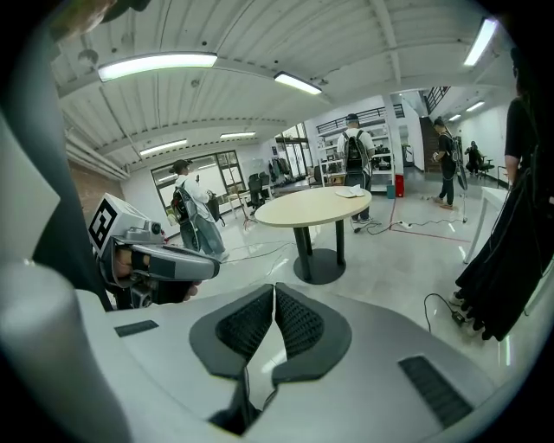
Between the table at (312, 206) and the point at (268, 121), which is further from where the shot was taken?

the point at (268, 121)

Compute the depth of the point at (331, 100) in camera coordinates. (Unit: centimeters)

286.0 centimeters

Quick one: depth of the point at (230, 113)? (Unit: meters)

2.802 meters

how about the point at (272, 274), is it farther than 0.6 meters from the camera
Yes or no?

yes

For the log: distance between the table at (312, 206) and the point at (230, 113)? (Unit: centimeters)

352.1 centimeters

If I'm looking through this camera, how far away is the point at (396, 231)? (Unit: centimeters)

142.7 centimeters

